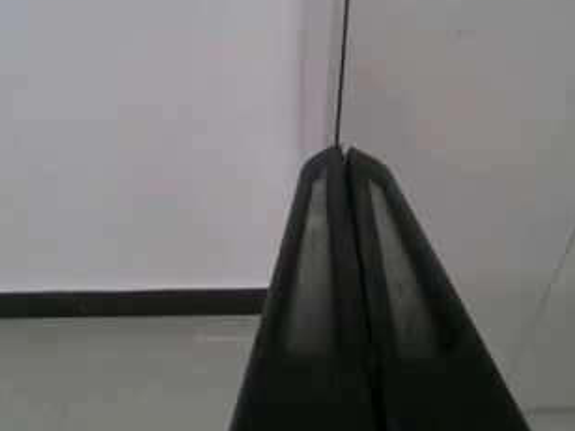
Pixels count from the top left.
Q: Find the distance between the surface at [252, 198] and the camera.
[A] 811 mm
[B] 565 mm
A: A
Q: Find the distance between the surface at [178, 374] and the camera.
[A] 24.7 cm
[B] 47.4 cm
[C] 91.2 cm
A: C
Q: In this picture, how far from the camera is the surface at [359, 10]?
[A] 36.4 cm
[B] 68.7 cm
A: A
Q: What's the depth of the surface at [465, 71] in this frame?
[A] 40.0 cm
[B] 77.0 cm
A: A
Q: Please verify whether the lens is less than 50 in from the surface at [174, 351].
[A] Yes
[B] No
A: A
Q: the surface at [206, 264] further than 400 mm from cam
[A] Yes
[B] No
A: A
